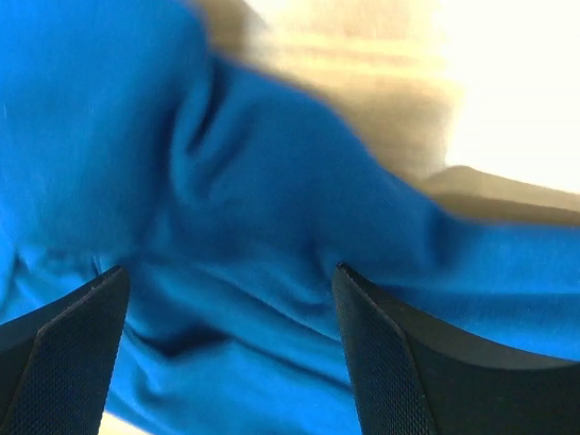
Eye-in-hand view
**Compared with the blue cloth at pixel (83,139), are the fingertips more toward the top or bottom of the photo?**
bottom

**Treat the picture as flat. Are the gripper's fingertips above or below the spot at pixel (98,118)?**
below

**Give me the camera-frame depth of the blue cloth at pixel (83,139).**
about 13.1 centimetres

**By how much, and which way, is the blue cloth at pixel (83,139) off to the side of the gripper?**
left 4.5 centimetres

